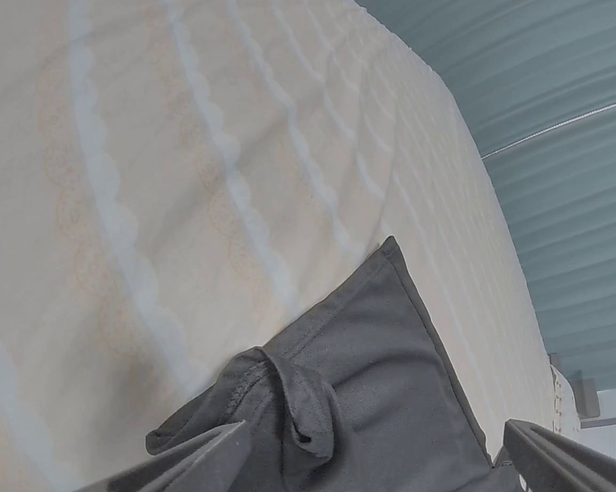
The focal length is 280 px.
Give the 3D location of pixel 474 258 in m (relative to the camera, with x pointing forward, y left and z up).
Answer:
(0.488, -0.330, -0.016)

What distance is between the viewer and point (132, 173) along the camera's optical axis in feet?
0.458

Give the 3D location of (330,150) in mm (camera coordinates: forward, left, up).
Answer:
(264, -19, 92)

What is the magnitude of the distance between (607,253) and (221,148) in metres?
1.791

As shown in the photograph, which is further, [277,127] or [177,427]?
[277,127]

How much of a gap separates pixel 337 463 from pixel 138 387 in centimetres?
11.3

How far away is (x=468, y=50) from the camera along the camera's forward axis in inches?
49.63

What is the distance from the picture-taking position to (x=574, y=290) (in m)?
1.095

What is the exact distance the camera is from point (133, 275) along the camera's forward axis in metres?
0.125

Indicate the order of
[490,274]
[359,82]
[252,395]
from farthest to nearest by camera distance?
[490,274] > [359,82] > [252,395]

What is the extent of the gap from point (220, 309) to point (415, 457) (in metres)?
0.204

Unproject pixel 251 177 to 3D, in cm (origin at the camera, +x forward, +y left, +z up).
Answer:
(19.1, 3.9, 4.6)

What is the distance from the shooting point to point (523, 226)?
4.127 feet

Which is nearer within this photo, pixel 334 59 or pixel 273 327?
pixel 273 327

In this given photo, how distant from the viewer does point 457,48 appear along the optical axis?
4.271 ft

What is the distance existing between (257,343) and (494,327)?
0.511 meters

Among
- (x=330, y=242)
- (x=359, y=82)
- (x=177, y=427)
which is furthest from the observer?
(x=359, y=82)

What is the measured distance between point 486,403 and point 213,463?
1.417 feet

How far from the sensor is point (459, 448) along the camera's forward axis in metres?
0.226

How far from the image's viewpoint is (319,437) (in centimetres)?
12.8

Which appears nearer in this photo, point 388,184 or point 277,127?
point 277,127

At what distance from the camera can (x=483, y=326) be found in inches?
15.98

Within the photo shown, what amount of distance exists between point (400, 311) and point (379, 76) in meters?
0.421
